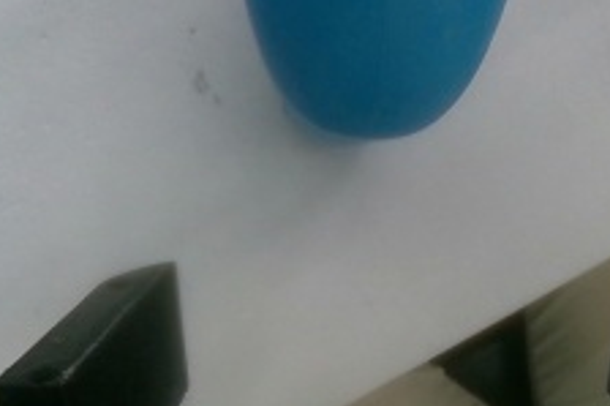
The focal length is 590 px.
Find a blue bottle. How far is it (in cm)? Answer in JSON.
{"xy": [374, 20], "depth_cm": 9.6}
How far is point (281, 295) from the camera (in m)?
0.275
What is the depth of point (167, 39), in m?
0.249
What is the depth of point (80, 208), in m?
0.261
